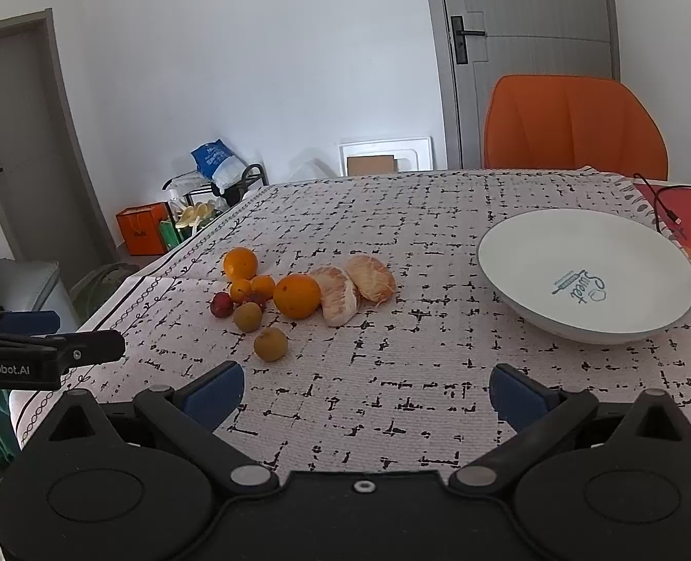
Q: Depth check: is pixel (508, 197) in front of pixel (95, 124) from the camera's point of view?
(A) Yes
(B) No
A: (A)
Q: Looking at this photo, what's the depth of pixel (449, 51)?
(A) 3.1 m
(B) 1.5 m
A: (B)
Q: the depth at pixel (628, 83)?
(A) 2.1 m
(B) 1.2 m
(C) 3.6 m
(D) 0.7 m
A: (B)
Q: Find how much deeper pixel (145, 234) is than pixel (83, 409) in this image.
(A) 4.8 m
(B) 10.1 m
(C) 2.3 m
(D) 1.1 m
A: (C)
Q: What distance separates pixel (202, 93) from the camera?
(A) 1.9 m
(B) 0.6 m
(C) 1.0 m
A: (A)
Q: Using depth, how far is pixel (145, 234) from pixel (95, 124)?
(A) 0.9 m
(B) 0.5 m
(C) 0.7 m
A: (A)
Q: What's the spatial distance between pixel (449, 51) and pixel (83, 409)?
(A) 1.1 m
(B) 1.8 m
(C) 0.6 m
(D) 3.2 m
A: (B)
